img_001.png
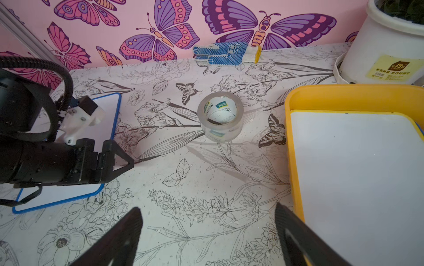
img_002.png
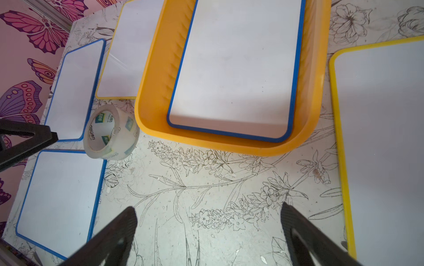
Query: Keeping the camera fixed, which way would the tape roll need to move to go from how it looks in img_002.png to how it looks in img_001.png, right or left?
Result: right
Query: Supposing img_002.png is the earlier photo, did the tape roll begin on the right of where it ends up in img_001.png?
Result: no
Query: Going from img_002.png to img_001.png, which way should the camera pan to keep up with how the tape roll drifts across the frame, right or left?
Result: right
